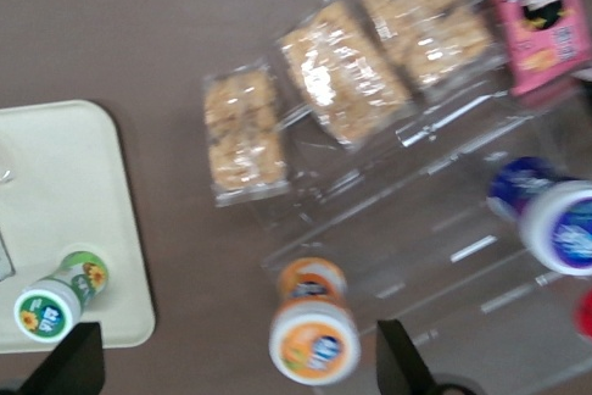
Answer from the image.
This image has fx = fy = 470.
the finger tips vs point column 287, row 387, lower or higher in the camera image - Higher.
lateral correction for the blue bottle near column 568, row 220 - Right.
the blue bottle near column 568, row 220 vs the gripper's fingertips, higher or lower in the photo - Higher.
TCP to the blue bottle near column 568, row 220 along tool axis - 11.4 cm.
